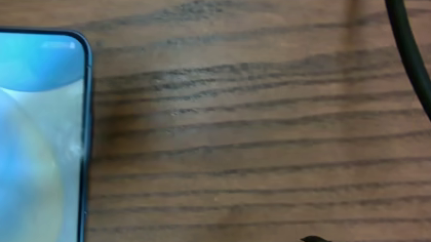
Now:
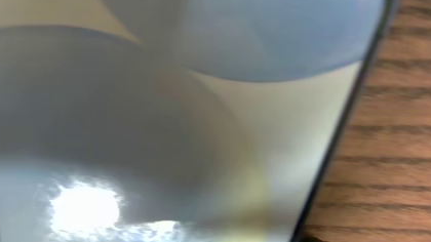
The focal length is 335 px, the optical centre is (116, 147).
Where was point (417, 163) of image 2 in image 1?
[135, 177]
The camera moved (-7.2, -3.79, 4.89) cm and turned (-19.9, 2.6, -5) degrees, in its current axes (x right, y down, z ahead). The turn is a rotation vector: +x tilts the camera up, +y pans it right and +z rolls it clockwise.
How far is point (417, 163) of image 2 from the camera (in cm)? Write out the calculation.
In image 1: (135, 177)
Lens distortion: too large to triangulate
Depth: about 8.2 cm
